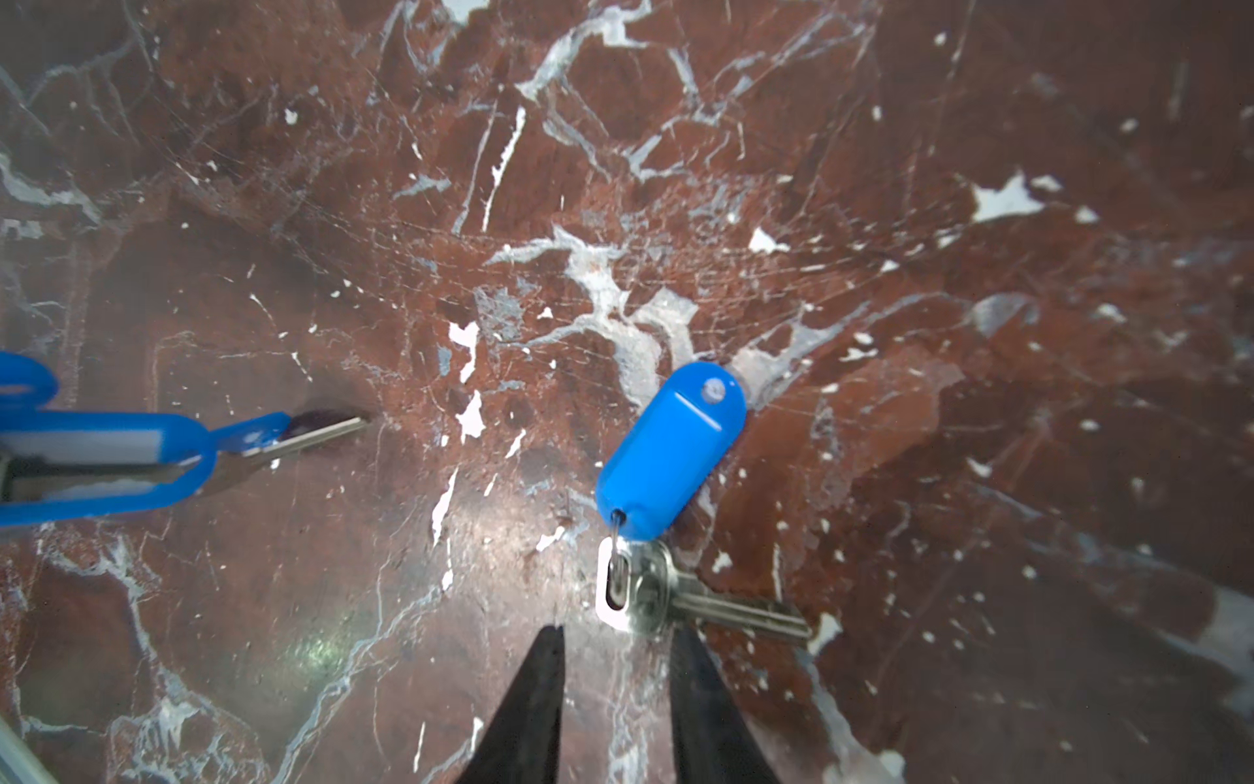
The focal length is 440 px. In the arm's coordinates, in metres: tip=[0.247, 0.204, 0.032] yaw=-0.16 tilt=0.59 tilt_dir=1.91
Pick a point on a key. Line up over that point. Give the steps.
Key: pixel (719, 608)
Spot straight below the gripper: (643, 601)
Gap right in the image ≈ 0.020 m
Gap up in the image ≈ 0.000 m
Image right, in the arm's axes = (cos(yaw), sin(yaw)) = (cos(-0.16), sin(-0.16)) = (0.987, -0.159)
Image up, in the arm's axes = (-sin(yaw), cos(yaw)) = (0.159, 0.987)
Move = gap right × image right + gap up × image up = 0.020 × (0.987, -0.159) + 0.000 × (0.159, 0.987) = (0.020, -0.003) m
New position = tip + move = (0.247, 0.204) + (0.020, -0.003) = (0.267, 0.201) m
Length of the move = √(0.020² + (-0.003)²) = 0.02022 m
Already lined up (within 0.02 m)? 0.02022 ≥ 0.02, so no
